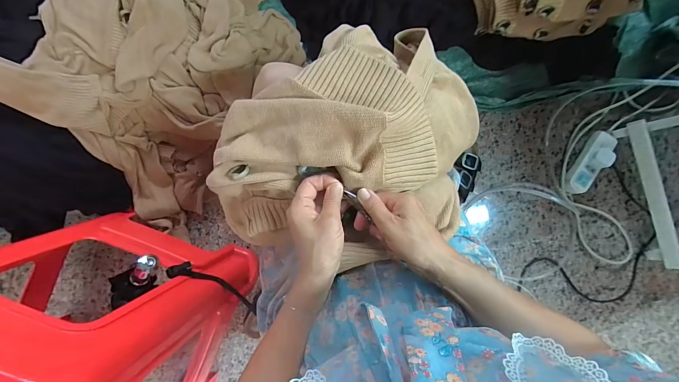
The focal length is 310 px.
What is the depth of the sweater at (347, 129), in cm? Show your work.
Edges: (220, 135), (478, 135)
Actual span ≈ 34.2 cm
Span in the image = 478 − 220 = 258 px
Distance = focal length × actual span ÷ span in the image = 310 × 34.2 ÷ 258 = 41.1 cm
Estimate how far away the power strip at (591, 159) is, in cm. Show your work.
Edges: (610, 133), (570, 193)
Actual span ≈ 18.1 cm
Span in the image = √((610 − 570)² + (193 − 133)²) = 72 px
Distance = focal length × actual span ÷ span in the image = 310 × 18.1 ÷ 72 = 77.9 cm
